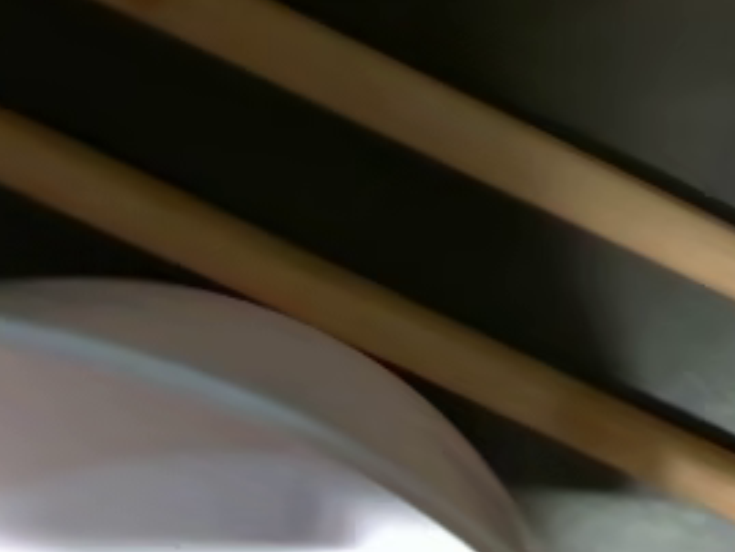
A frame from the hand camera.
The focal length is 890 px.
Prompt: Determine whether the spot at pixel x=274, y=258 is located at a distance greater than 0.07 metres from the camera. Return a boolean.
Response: True

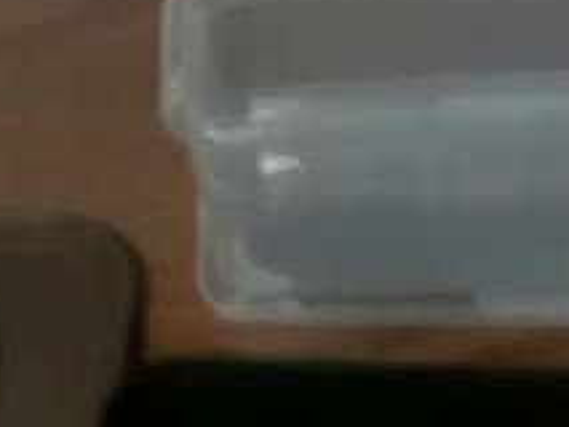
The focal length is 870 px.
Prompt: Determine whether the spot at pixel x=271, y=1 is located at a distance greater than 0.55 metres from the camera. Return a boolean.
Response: False

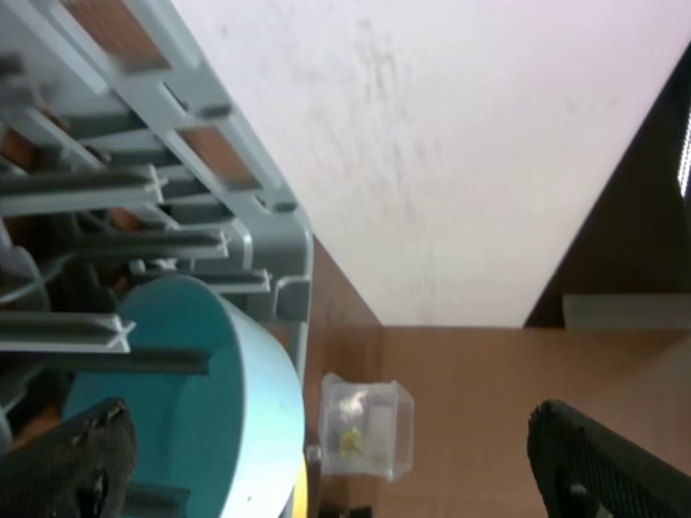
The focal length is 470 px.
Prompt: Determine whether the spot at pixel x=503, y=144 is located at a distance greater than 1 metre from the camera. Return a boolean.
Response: False

